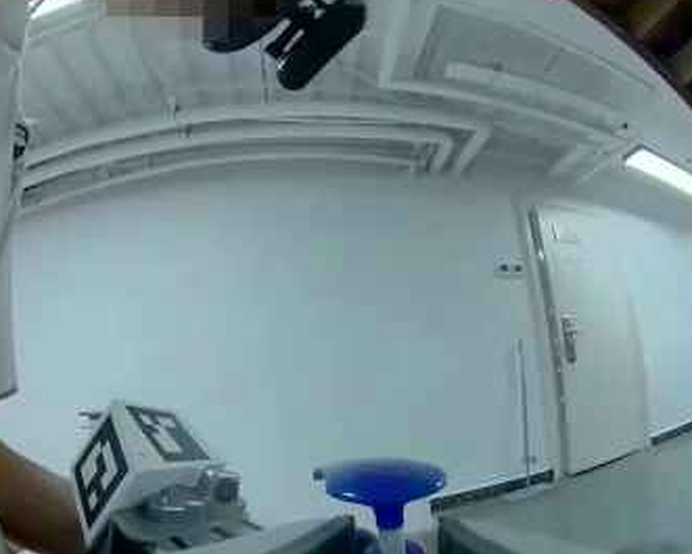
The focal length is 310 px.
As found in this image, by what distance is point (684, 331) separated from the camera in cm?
197.2

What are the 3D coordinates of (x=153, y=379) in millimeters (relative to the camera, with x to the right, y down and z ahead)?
(-1104, 515, 1638)

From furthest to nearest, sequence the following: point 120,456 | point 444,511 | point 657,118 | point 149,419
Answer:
point 657,118
point 444,511
point 149,419
point 120,456

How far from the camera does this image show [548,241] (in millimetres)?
2115

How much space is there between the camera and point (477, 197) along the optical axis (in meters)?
2.211

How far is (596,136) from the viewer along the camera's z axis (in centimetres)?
177.9

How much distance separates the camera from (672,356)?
1.867 meters

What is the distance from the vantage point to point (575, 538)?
840 millimetres

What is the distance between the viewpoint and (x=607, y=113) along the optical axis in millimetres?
1624

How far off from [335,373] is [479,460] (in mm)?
1016

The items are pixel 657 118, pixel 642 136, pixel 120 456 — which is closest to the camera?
pixel 120 456

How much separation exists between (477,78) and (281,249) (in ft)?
4.727

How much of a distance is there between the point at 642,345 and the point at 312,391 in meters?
2.625

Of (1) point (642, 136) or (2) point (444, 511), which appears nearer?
(2) point (444, 511)

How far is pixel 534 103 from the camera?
1730 mm

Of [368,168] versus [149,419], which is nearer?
[149,419]

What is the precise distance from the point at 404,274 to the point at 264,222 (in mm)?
912

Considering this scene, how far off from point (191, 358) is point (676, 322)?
12.879ft

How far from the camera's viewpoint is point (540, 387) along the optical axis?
1.712 meters

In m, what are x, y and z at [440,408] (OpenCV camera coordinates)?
(0.532, 0.744, 1.643)

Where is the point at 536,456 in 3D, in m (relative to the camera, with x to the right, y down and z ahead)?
(1.197, 1.096, 1.538)

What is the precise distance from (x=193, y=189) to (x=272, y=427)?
5.171 ft
